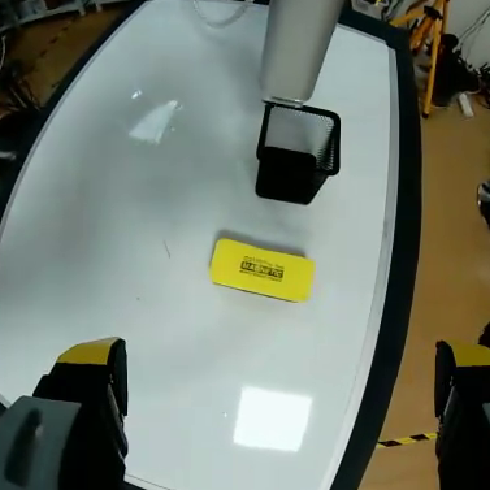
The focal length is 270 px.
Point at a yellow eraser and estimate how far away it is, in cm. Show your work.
Location: (241, 265)
Edges: (212, 259), (310, 282)
Size in the image = √((310 − 212)² + (282 − 259)²) = 101 px
Actual size ≈ 10.8 cm
Depth = focal length × actual size ÷ size in the image = 270 × 10.8 ÷ 101 = 28.9 cm
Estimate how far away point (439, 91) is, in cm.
141.0
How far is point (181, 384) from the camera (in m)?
0.264
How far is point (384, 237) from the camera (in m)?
0.347
